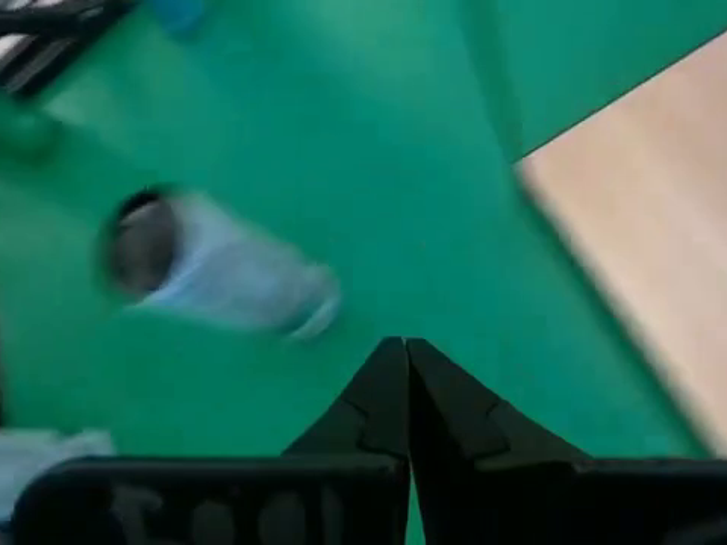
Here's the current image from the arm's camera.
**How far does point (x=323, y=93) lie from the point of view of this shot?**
about 0.410 m

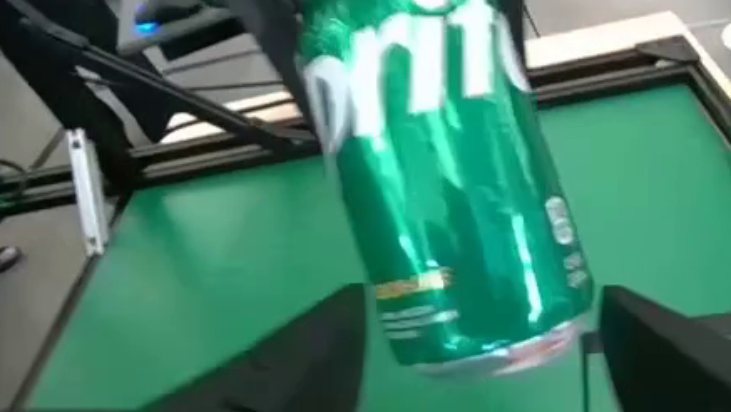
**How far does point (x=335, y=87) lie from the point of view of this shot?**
about 0.155 m

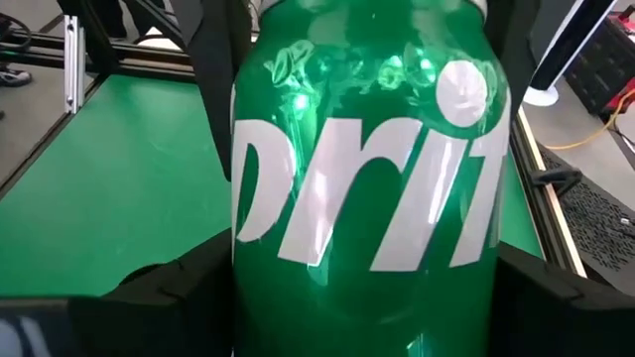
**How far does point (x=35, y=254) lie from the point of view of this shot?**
about 0.382 m

